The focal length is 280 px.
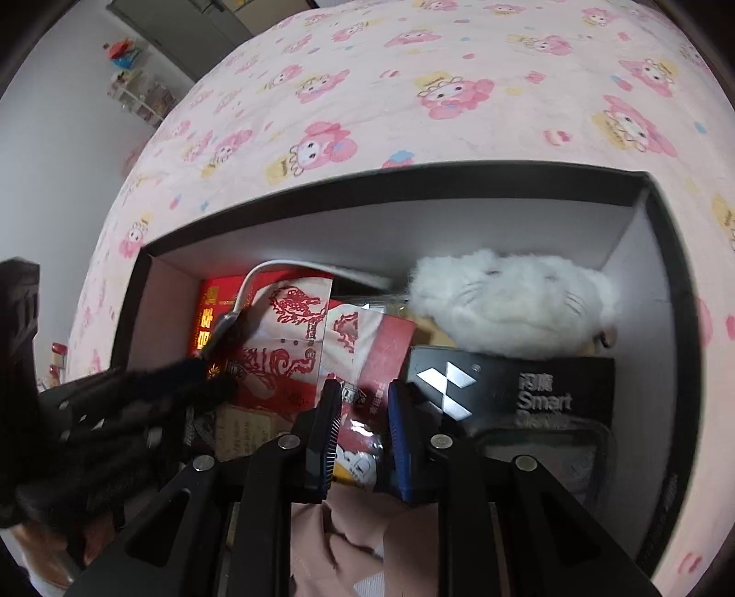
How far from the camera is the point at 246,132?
12.94 inches

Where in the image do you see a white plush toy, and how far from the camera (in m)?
(510,308), 0.089 m

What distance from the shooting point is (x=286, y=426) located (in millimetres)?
146

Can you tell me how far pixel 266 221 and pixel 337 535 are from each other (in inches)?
6.01

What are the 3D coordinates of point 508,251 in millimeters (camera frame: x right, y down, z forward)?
(61, -26, 107)

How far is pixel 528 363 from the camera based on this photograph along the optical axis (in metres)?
0.105

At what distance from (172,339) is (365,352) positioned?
0.543 ft

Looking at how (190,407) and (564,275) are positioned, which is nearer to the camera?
(564,275)

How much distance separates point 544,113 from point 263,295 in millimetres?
273

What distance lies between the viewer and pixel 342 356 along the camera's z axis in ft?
0.478

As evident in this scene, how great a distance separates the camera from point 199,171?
1.166 ft

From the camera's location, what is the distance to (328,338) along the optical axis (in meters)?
0.152

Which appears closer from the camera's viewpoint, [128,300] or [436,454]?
[436,454]

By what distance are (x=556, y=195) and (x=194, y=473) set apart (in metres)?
0.140

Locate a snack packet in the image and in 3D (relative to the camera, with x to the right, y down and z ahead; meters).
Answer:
(358, 455), at (-0.003, 0.069, 0.126)

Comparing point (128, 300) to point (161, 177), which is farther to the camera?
point (161, 177)

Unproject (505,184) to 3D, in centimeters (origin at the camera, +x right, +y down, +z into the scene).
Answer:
(4.6, -4.2, 7.7)

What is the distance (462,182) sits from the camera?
8.1cm

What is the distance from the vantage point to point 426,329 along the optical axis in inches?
5.15

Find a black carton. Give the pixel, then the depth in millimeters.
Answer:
(542, 390), 99 millimeters
